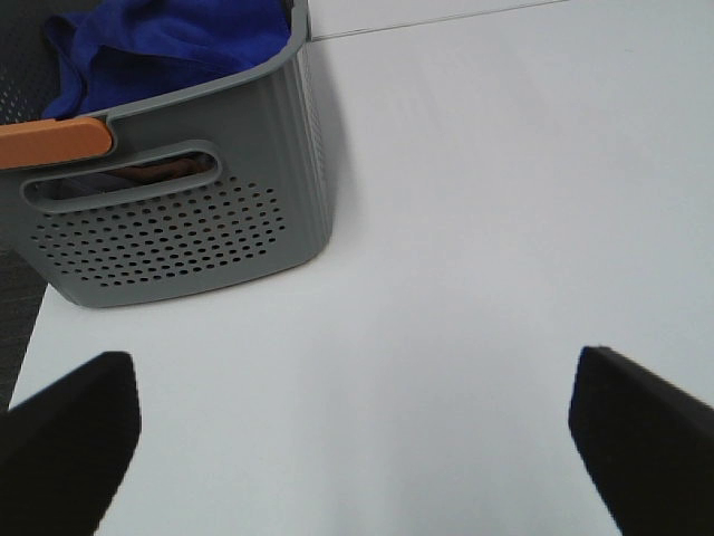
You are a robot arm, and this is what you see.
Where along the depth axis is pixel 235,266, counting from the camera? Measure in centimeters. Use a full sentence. The range from the camera to pixel 235,266 is 42.6 cm.
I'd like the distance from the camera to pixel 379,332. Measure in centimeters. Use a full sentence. Along the camera's viewing axis, pixel 379,332 is 41.0 cm out.
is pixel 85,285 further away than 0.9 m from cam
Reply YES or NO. NO
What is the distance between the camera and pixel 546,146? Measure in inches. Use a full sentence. The distance from the camera to pixel 546,146 is 20.5 in.
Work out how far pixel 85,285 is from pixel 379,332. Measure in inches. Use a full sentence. The actual distance between pixel 85,285 and pixel 379,332 is close to 8.8 in.
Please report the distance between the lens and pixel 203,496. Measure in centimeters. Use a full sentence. The estimated depth of pixel 203,496 from the camera is 34.8 cm.
